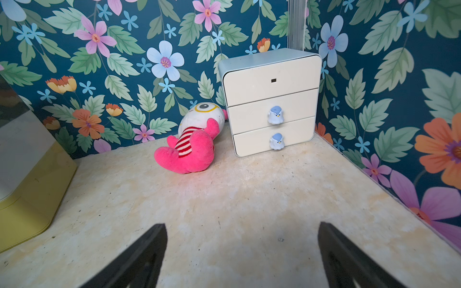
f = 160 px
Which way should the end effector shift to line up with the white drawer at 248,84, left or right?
Right
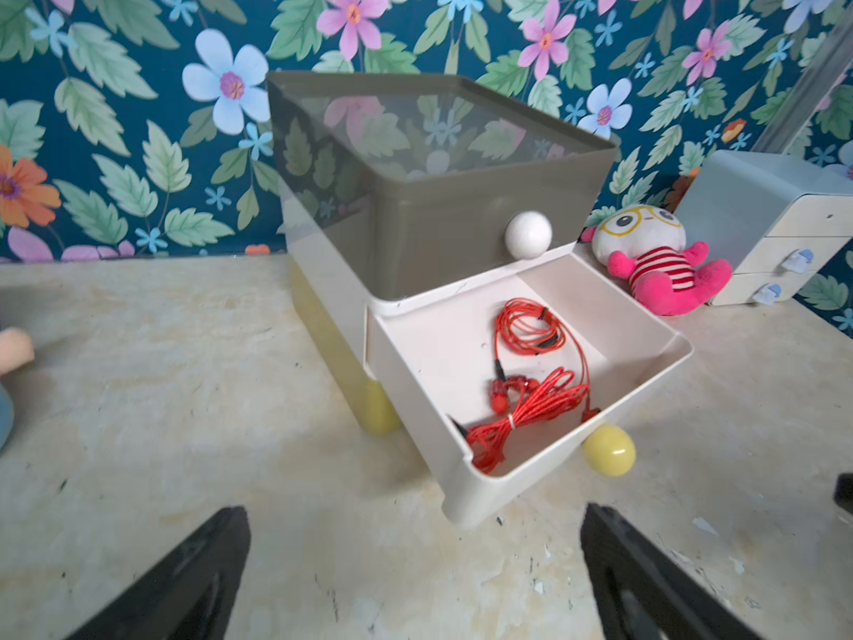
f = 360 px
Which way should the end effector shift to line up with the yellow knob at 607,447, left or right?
Right
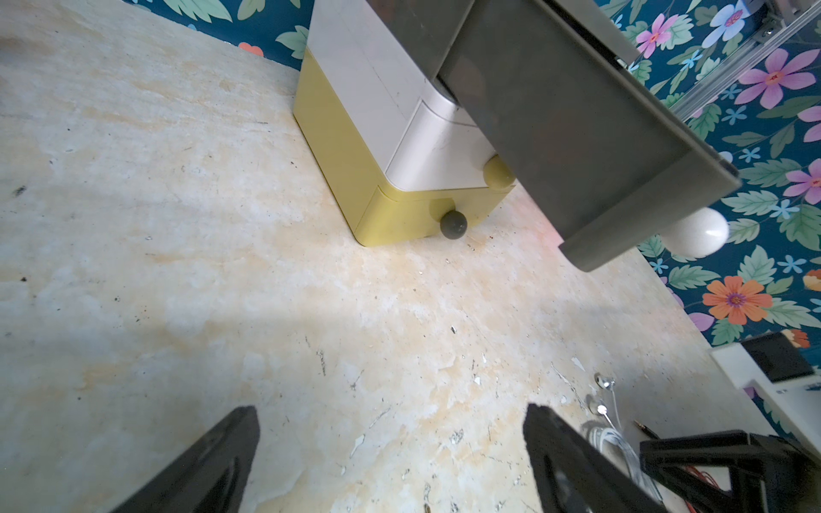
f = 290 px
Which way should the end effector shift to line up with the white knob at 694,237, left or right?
Right
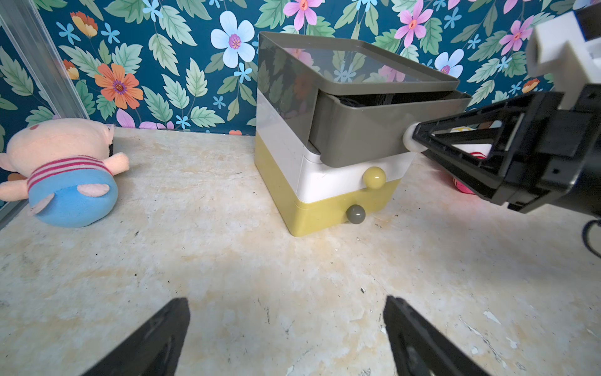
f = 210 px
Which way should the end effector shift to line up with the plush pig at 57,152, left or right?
Left
